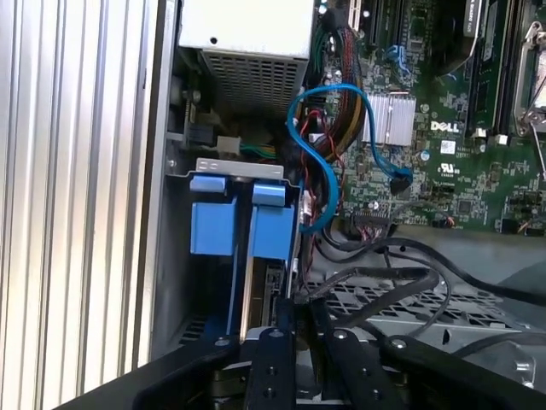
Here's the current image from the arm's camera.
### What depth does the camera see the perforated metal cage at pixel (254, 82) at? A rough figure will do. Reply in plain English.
From where the picture was taken, the perforated metal cage at pixel (254, 82) is about 0.20 m away.

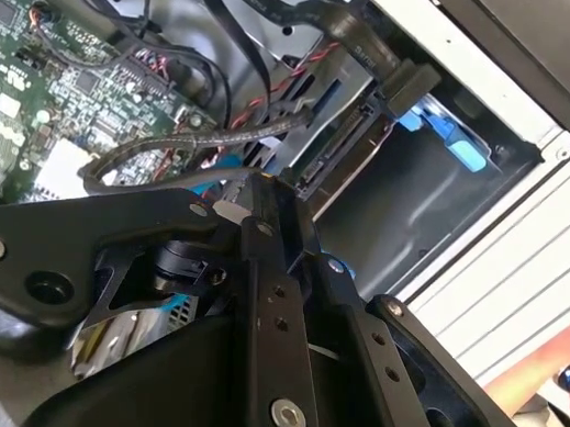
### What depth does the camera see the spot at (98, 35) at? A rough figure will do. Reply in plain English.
From where the picture was taken, the spot at (98, 35) is about 0.27 m away.

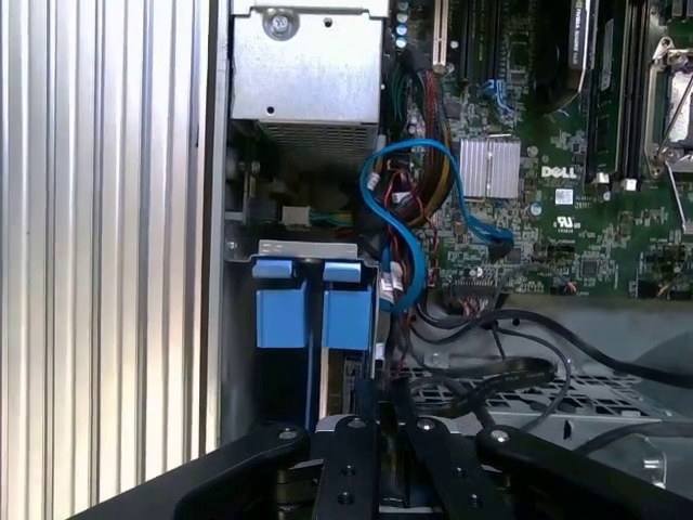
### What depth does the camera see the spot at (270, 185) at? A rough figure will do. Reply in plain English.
From where the picture was taken, the spot at (270, 185) is about 0.22 m away.

